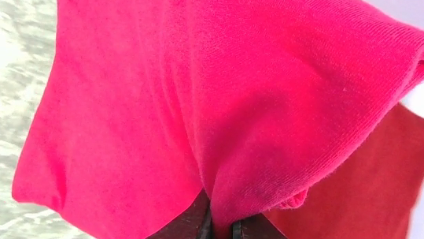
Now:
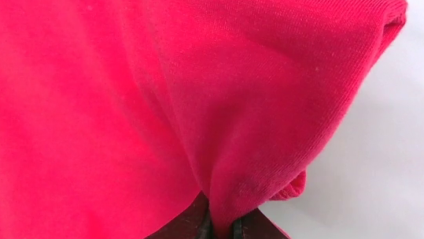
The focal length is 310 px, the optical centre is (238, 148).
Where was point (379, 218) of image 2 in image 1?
out of view
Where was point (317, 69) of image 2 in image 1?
moved
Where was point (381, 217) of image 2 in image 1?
out of view
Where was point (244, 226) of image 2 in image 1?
on the gripper
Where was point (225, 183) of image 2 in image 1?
moved
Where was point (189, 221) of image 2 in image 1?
on the gripper
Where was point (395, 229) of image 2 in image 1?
out of view
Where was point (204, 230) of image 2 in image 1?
on the gripper
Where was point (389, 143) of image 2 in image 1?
out of view
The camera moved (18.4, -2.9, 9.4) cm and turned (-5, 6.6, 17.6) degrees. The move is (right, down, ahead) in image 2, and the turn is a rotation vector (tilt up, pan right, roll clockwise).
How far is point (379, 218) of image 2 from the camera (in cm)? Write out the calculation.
In image 1: out of view, so can't triangulate
Estimated depth ≈ 27.7 cm
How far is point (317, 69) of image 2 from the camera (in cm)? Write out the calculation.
In image 1: it moved, so can't triangulate
Estimated depth ≈ 10.3 cm
